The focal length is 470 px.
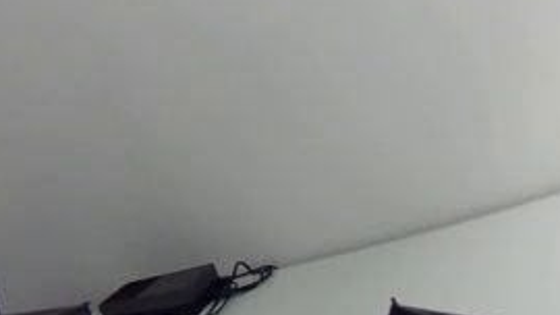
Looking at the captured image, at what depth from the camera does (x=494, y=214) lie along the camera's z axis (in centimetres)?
73.3

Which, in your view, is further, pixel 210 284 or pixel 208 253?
pixel 208 253

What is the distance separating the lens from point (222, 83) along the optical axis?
33.25 inches

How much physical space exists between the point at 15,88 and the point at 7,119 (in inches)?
3.51

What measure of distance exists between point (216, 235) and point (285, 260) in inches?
5.82

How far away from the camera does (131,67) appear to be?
0.888 m

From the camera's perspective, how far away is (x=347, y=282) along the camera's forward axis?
71.6 cm

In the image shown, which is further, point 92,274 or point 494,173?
point 92,274

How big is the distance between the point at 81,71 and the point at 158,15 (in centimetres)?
22.4

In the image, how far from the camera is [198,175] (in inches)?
35.71

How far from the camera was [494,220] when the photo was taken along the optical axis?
712mm

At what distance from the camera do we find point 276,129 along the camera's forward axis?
836 mm

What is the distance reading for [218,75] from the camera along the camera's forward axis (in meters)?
0.842

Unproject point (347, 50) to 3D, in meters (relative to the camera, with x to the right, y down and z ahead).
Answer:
(0.113, -0.177, 0.764)

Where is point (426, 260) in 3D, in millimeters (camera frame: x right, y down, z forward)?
(224, 151, 679)

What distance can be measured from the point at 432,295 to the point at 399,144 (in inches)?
11.34

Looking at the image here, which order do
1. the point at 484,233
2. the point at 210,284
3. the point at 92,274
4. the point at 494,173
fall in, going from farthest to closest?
the point at 92,274 > the point at 210,284 > the point at 494,173 > the point at 484,233

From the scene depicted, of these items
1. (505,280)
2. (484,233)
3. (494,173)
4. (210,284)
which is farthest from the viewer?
(210,284)

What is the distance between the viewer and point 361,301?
63.3 centimetres

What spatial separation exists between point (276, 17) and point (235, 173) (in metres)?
0.297

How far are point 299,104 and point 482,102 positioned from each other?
31.1 centimetres

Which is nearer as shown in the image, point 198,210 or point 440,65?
point 440,65

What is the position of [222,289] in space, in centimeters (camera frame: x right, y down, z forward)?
(-10.6, 24.9, 86.4)
